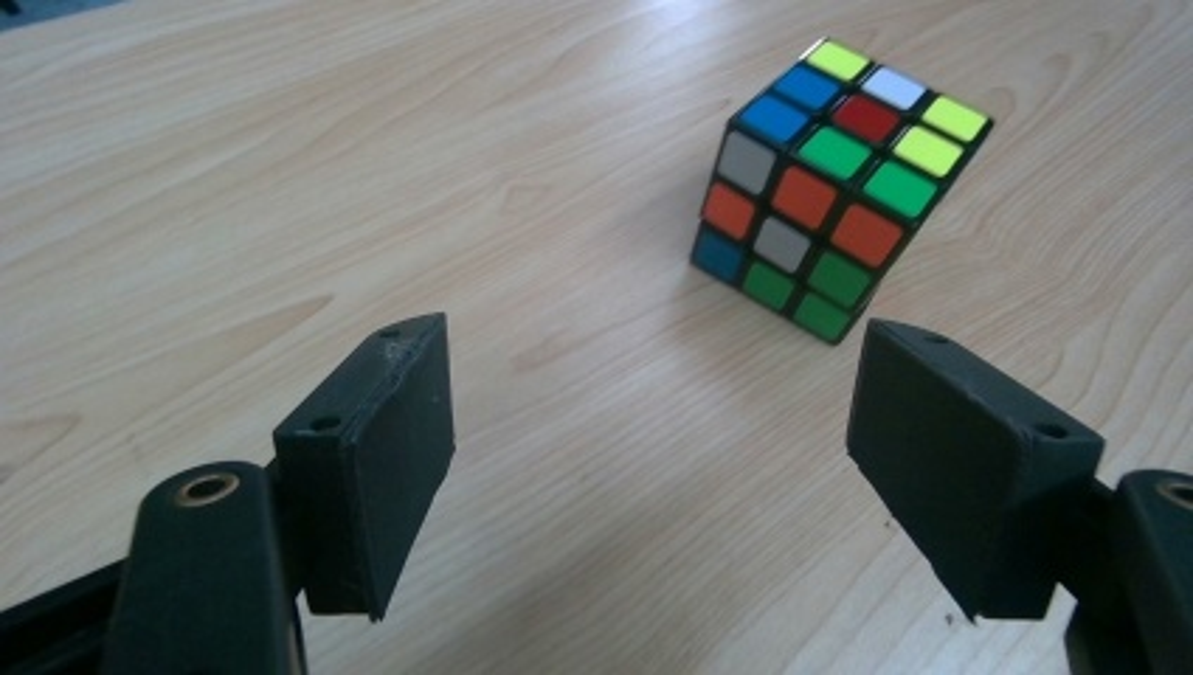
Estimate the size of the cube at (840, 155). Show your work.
True size ≈ 7.7 cm
Opposite edges: (754, 300), (891, 71)
Size in the image = √((891 - 754)² + (300 - 71)²) = 267 px
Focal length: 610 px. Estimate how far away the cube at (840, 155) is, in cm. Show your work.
Depth = focal length · true size / size in the image = 610 · 7.7 / 267 = 17.6 cm
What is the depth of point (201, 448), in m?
0.163
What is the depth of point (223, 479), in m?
0.065
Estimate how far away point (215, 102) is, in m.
0.235
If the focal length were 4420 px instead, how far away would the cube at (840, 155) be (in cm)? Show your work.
Depth = focal length · true size / size in the image = 4420 · 7.7 / 267 = 127.5 cm
